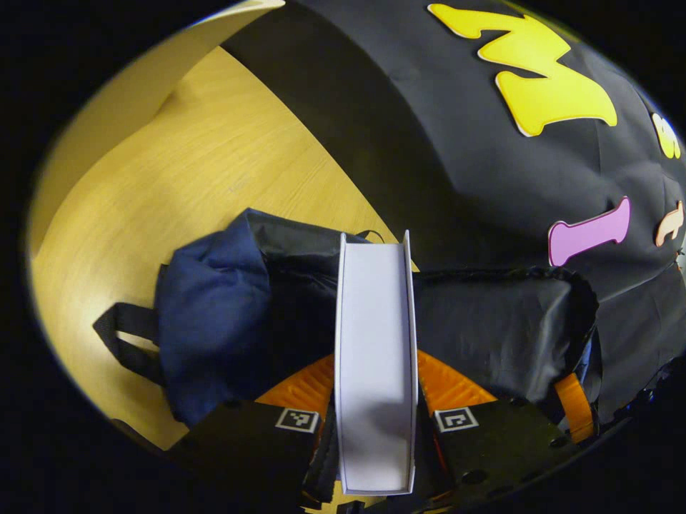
The depth at the white-edged book at (376, 300) is 5 in.
The camera's distance to the open schoolbag at (211, 321) comes out to 6 in.
The wooden table at (204, 164) appears at a camera distance of 8 in.
From the lens, the surface at (326, 183) is about 15 in away.
